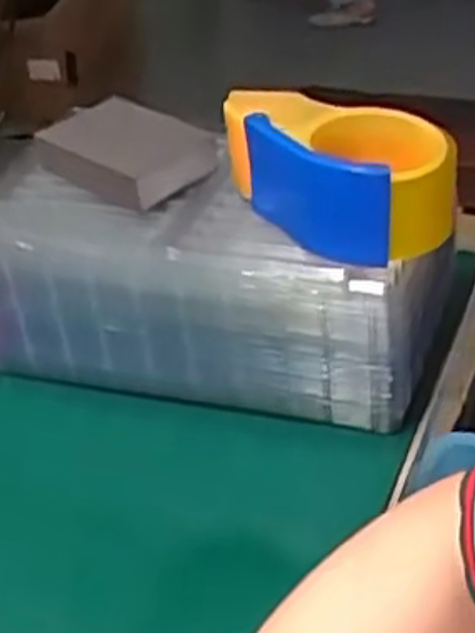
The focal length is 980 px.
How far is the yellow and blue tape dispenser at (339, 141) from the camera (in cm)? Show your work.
Endpoints: (229, 155), (457, 196)
Actual size ≈ 13.0 cm
Apparent size = √((457 - 229)² + (196 - 155)²) = 232 px
Depth = focal length × actual size / apparent size = 980 × 13.0 / 232 = 54.9 cm
